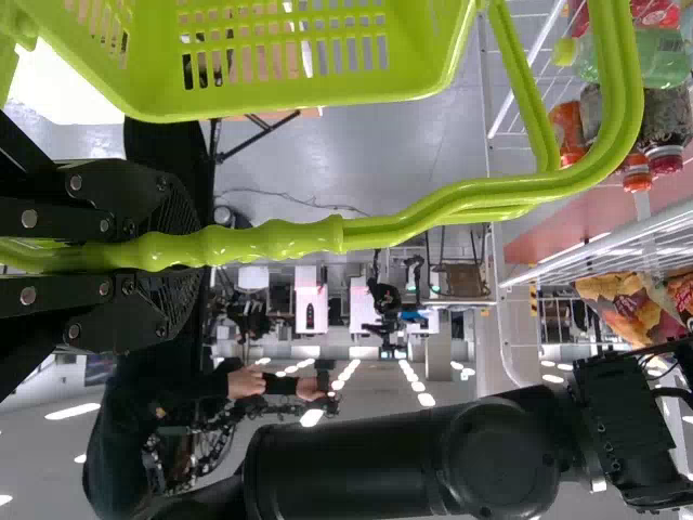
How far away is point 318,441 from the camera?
1.047 ft

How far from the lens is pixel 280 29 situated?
339 mm

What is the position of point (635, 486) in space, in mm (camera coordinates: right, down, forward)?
(192, 153, 279)

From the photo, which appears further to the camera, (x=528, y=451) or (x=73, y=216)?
(x=528, y=451)

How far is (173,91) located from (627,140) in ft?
1.032

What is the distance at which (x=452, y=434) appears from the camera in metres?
0.288

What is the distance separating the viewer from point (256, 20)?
1.101 ft

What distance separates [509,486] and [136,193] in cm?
27.6

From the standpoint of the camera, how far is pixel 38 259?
0.490 feet

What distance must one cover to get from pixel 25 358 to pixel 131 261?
0.046 metres

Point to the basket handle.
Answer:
[422,228]

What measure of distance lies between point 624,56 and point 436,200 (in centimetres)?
9.4

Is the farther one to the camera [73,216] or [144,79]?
[144,79]

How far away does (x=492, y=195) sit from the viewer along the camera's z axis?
0.181 metres

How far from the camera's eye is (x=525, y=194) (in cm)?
17.8

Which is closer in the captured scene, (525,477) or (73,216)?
(73,216)

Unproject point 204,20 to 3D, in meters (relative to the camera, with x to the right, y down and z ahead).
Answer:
(-0.114, -0.190, 0.340)

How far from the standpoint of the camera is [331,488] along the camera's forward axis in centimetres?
29.9
